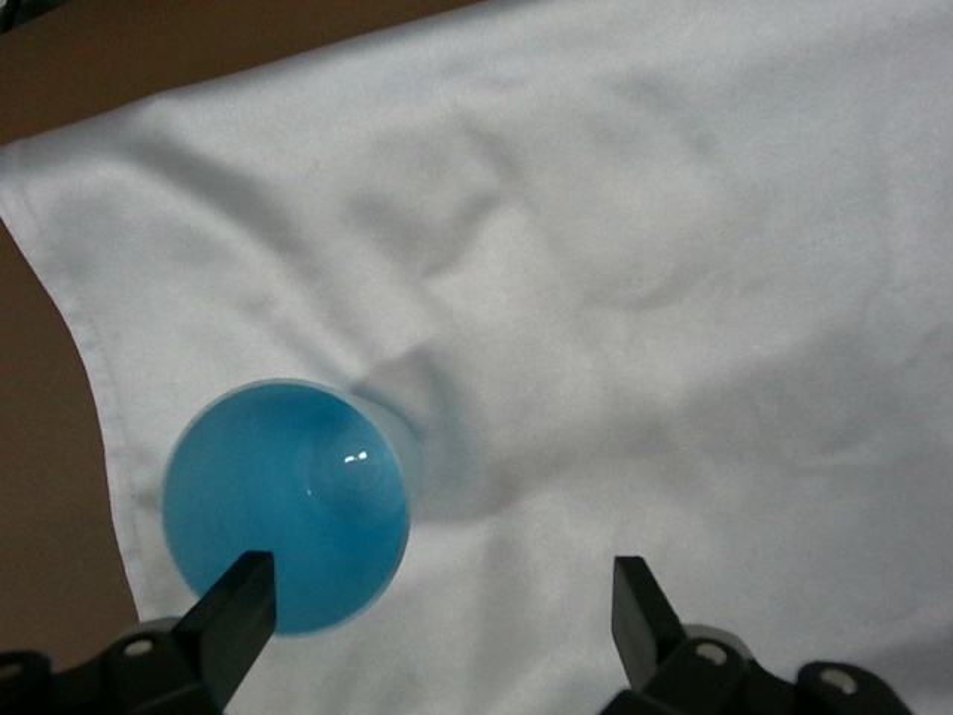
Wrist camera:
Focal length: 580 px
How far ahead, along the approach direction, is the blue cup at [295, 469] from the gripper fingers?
8.2 centimetres
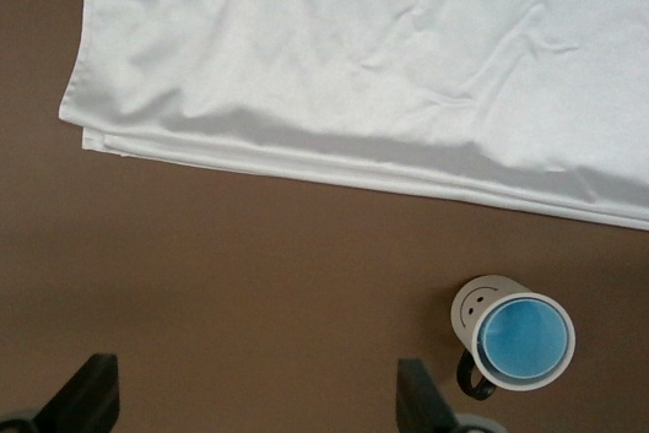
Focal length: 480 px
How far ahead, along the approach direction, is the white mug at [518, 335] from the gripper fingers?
28.8 centimetres
